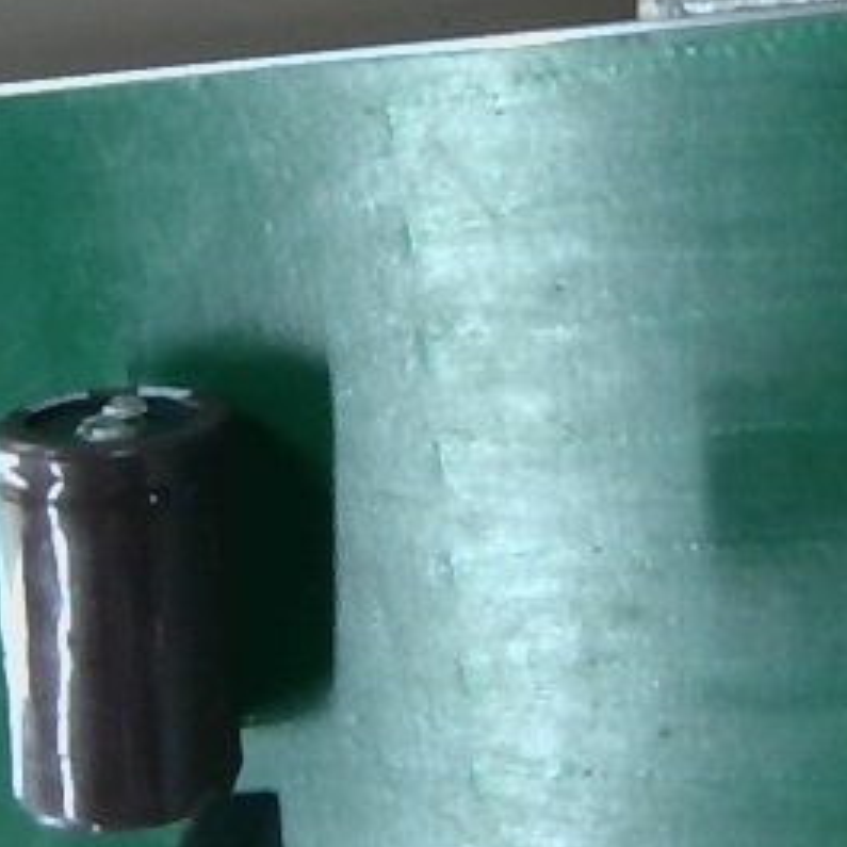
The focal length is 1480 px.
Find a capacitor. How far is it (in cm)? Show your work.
Location: (113, 490)
Endpoints: (109, 392), (122, 829)
Size in pixels = √((122 − 109)² + (829 − 392)²) = 437 px
Actual size ≈ 5.8 cm
Distance = focal length × actual size ÷ size in pixels = 1480 × 5.8 ÷ 437 = 19.6 cm
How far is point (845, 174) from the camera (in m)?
0.170
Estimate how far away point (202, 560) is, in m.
0.195
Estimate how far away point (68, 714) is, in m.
0.192
